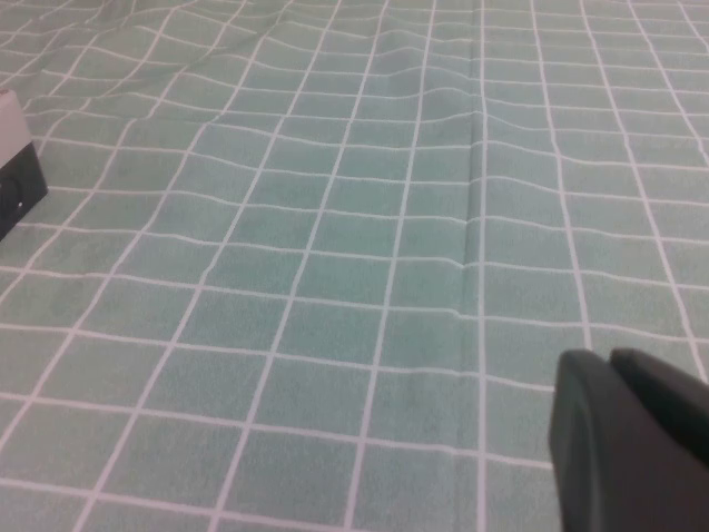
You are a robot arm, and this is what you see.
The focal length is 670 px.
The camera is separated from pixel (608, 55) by 0.57 m.
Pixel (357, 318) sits 0.32 m from the camera.
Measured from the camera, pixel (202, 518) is 0.24 m away.
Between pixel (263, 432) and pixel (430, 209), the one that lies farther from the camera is pixel (430, 209).
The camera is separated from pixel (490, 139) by 0.45 m.
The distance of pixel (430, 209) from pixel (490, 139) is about 0.09 m.
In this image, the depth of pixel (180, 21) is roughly 0.62 m.
